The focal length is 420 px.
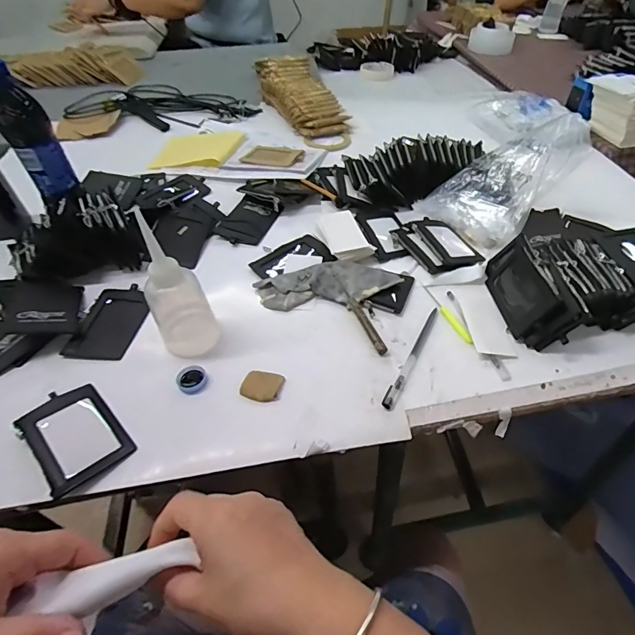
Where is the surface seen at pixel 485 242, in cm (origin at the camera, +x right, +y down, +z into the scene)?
(25.7, -11.5, 61.0)

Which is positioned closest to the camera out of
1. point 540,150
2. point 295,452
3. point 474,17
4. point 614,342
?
point 295,452

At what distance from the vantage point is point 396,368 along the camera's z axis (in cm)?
47.7

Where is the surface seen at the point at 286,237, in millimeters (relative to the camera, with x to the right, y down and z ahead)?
(-45, -126, 651)

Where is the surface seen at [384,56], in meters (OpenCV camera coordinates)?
(0.213, -0.823, 1.253)

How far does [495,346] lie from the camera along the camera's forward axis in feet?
1.591

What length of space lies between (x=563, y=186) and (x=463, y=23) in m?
1.092

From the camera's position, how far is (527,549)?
1041 mm

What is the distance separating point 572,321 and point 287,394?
13.02 inches

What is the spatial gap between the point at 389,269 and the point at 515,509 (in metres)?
0.693

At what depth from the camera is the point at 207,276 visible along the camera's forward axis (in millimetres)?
606

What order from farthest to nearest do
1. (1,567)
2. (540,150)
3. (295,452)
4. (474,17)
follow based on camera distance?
(474,17), (540,150), (295,452), (1,567)

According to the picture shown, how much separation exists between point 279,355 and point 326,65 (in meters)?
1.157

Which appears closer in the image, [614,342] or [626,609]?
[614,342]

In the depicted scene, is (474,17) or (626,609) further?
(474,17)

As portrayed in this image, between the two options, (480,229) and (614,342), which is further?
(480,229)

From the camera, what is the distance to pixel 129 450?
439 mm

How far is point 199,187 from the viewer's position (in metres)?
0.757

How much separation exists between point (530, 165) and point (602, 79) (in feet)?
1.521

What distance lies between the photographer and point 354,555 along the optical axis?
3.413ft

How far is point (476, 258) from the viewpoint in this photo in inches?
22.89

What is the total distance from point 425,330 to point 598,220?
420mm

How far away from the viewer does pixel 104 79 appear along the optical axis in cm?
128.1
